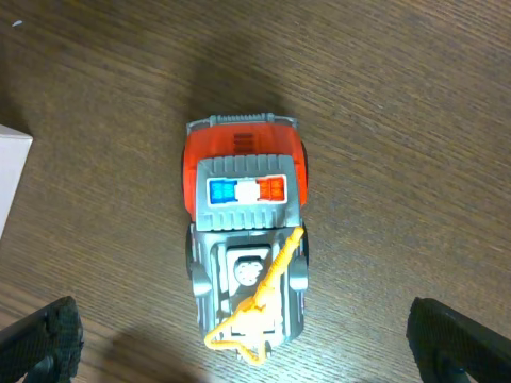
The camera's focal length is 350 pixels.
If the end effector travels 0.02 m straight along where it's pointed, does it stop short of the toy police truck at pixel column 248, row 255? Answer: Yes
